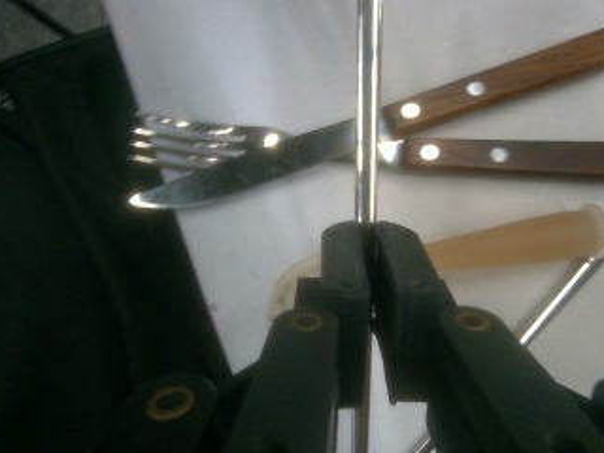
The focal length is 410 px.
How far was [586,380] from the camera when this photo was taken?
0.494 ft

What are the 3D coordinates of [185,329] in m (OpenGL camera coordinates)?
(-0.053, -0.047, -0.191)

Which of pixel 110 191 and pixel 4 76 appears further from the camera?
pixel 4 76

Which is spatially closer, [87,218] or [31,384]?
[31,384]

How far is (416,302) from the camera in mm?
68

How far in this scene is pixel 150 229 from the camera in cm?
22.1

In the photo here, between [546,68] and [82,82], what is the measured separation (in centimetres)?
25.2

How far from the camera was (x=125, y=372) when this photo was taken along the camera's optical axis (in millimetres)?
209

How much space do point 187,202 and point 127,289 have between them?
0.261ft

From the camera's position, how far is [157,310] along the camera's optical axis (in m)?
0.210

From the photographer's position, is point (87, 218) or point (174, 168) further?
point (87, 218)

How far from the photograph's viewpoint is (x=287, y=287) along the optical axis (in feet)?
0.542

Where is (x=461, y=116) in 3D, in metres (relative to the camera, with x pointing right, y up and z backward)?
(0.065, 0.045, -0.162)

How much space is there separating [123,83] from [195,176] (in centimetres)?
12.8

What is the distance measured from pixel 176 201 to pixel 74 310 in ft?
0.289

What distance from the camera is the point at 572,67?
0.155 meters

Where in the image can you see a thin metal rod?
[365,114]

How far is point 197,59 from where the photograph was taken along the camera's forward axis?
182mm

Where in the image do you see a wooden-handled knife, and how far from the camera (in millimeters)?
[536, 159], 152 millimeters
